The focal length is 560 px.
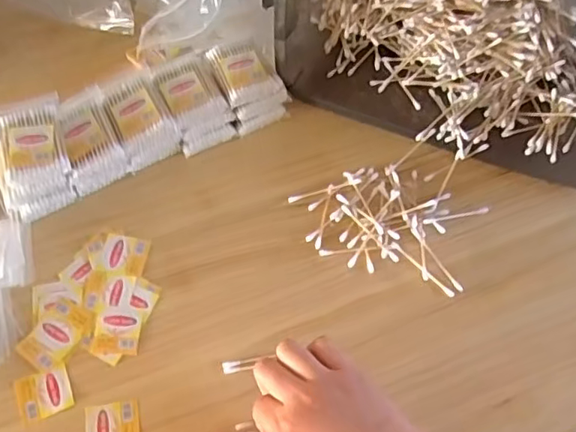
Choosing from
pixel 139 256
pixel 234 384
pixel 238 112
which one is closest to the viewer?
pixel 234 384

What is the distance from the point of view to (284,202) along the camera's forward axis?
1.806 feet

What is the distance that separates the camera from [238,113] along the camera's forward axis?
1.881 ft

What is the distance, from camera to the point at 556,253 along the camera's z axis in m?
0.531

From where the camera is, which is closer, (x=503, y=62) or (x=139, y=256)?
(x=139, y=256)

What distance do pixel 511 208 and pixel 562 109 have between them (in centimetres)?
12.6

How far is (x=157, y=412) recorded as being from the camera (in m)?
0.455

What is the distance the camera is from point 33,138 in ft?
1.637

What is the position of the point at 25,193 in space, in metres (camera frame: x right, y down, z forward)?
(-0.237, -0.021, 0.499)

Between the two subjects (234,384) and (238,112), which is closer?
(234,384)

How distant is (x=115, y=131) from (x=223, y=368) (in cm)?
24.2

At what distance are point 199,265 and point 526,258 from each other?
298 mm

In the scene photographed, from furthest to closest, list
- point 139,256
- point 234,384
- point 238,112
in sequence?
point 238,112 > point 139,256 > point 234,384

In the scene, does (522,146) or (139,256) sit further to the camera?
(522,146)

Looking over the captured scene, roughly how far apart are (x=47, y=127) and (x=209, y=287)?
0.209 metres

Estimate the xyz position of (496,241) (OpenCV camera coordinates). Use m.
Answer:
(0.192, 0.023, 0.534)

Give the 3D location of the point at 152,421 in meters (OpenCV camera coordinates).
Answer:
(-0.110, 0.167, 0.451)

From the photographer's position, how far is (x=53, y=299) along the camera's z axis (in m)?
0.498

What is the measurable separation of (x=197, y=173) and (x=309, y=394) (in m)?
0.266

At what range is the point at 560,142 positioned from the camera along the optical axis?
58.7cm

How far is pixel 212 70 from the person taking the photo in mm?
580

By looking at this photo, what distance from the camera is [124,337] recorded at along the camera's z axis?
0.482 meters

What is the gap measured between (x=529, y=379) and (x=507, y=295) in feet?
0.243
